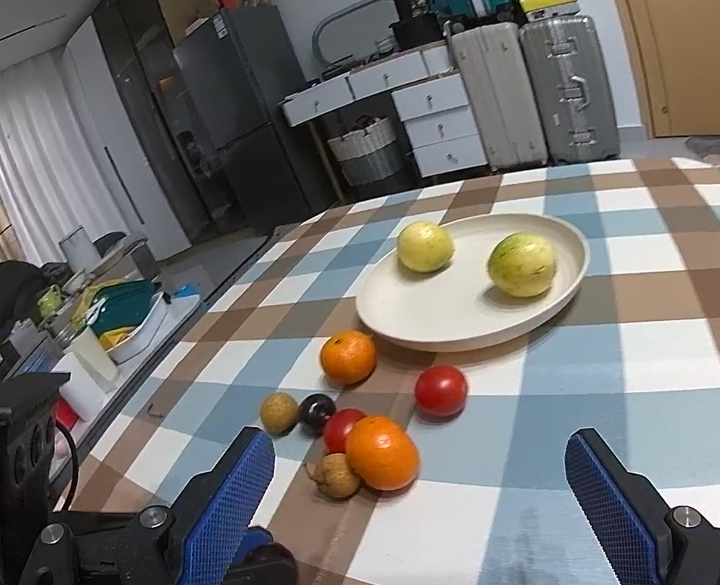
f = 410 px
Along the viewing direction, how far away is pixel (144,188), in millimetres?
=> It's about 2612 millimetres away.
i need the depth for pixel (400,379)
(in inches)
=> Depth: 9.7 inches.
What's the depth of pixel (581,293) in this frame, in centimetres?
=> Depth: 24.4 centimetres.
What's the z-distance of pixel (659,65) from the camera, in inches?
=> About 51.8 inches.
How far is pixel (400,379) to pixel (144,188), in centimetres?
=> About 299.1 centimetres.
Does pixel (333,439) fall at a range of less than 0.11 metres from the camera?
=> No
